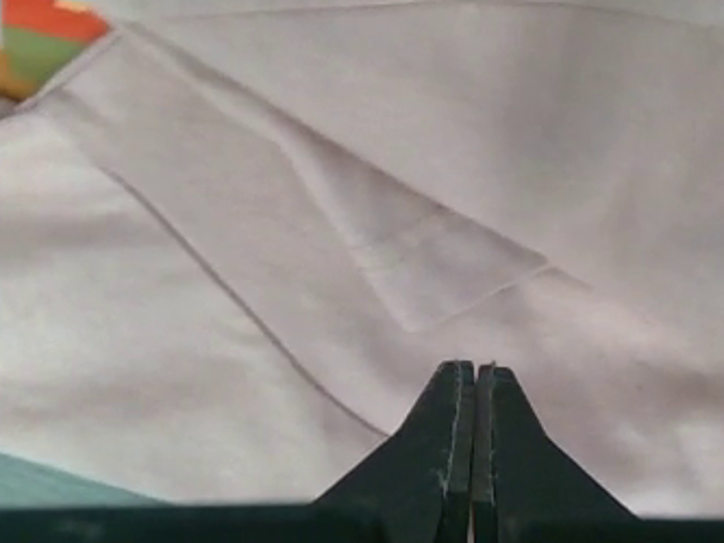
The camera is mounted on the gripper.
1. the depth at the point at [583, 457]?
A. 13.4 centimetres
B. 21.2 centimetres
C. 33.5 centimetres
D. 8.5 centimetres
B
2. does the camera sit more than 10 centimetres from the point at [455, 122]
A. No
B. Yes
B
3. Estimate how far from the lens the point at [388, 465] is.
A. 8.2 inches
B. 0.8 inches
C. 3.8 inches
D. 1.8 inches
C
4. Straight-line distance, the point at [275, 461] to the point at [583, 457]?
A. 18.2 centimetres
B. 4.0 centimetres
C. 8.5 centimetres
C
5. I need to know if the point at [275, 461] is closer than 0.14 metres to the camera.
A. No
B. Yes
A
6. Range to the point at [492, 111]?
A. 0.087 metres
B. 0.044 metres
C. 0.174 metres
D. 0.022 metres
C
